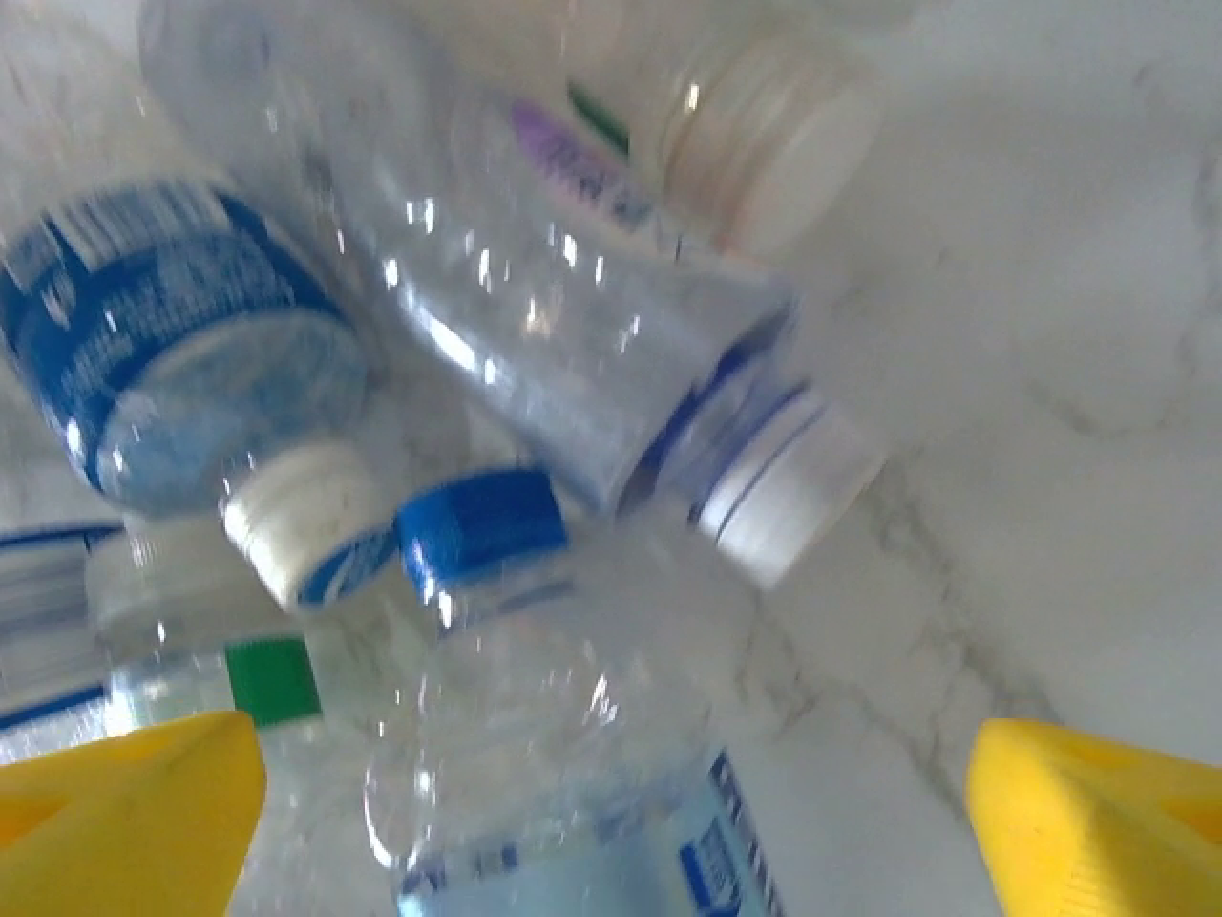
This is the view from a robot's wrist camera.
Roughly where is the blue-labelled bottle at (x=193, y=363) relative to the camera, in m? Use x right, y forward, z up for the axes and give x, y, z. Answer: (-0.078, 0.140, 0.019)
